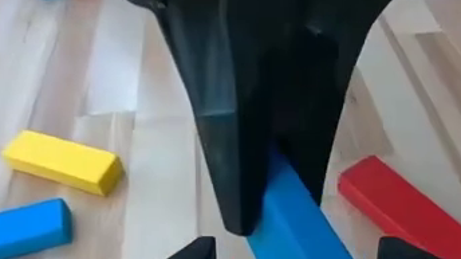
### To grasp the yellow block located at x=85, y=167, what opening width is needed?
2.7 cm

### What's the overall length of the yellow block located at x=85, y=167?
Looks like 7.8 cm.

